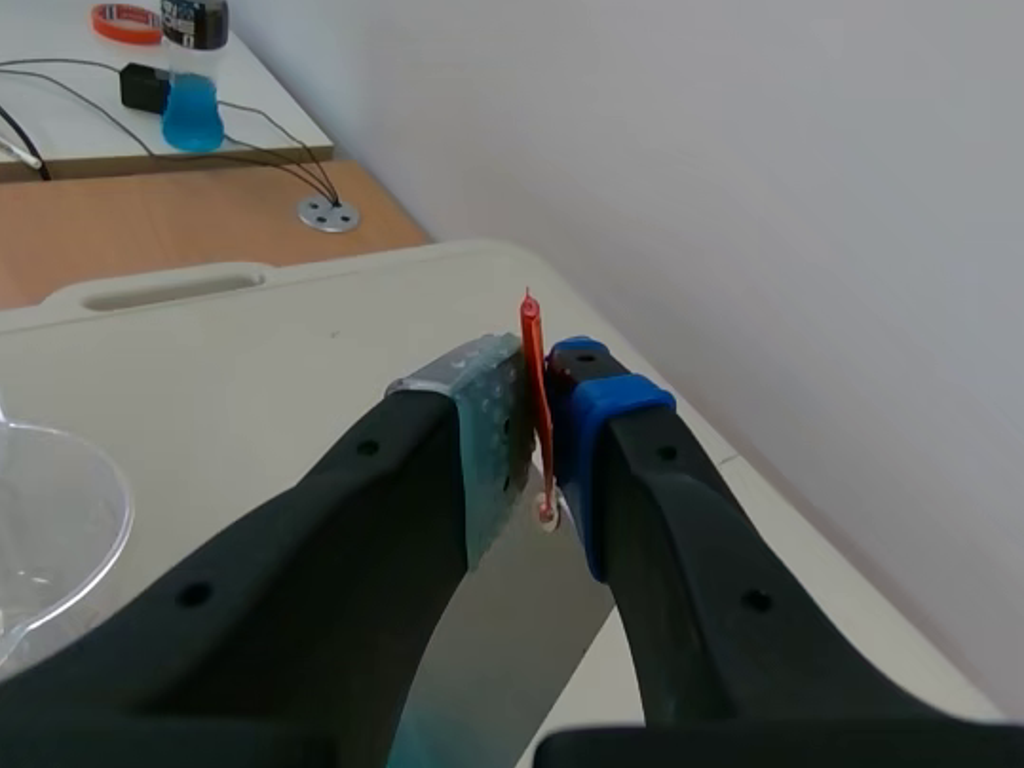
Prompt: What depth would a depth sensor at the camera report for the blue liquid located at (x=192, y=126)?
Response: I'd say 36.0 in.

